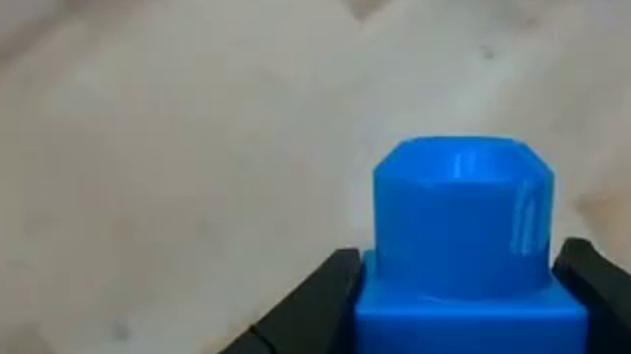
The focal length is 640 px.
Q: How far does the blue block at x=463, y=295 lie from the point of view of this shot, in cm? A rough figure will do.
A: 8 cm
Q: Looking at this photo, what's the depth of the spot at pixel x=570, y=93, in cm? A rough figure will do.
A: 20 cm
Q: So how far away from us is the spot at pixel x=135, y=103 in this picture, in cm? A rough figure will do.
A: 19 cm
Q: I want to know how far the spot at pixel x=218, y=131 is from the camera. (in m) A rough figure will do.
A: 0.20 m
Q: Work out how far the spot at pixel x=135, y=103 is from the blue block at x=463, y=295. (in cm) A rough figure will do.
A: 14 cm
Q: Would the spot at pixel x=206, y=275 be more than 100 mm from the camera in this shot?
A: yes
